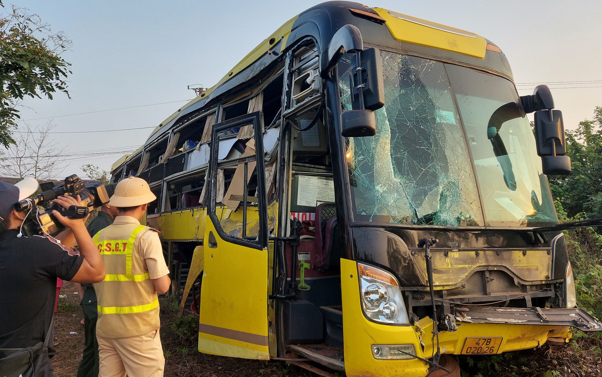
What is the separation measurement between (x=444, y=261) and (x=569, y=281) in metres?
1.31

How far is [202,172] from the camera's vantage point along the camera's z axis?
5.39 m

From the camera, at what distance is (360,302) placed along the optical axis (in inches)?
107

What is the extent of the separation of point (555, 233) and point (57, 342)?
585 centimetres

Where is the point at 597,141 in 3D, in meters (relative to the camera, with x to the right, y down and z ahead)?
(9.16, -1.46, 12.78)

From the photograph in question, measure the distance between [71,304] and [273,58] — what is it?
20.8 ft

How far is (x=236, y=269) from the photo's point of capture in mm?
3661

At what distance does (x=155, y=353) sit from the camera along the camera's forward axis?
8.10 ft

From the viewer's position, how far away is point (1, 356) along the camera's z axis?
71.6 inches

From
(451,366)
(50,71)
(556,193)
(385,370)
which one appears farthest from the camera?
(556,193)

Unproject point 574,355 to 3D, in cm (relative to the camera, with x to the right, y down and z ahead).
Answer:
(243, 148, 364)

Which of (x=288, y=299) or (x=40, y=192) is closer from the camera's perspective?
(x=40, y=192)

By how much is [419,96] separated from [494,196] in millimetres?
1014

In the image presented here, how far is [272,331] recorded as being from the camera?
3427 mm

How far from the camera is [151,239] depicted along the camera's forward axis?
2525 millimetres

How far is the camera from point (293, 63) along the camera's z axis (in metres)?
3.83

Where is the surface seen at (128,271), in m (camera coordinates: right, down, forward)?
(-1.07, 0.51, 2.49)

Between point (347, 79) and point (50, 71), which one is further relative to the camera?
point (50, 71)

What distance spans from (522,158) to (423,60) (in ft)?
4.01

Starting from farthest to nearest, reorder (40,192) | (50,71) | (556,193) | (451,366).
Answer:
(556,193) → (50,71) → (451,366) → (40,192)

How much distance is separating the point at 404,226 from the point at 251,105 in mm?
2522

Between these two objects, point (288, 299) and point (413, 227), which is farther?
point (288, 299)

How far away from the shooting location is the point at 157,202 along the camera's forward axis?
7481 mm
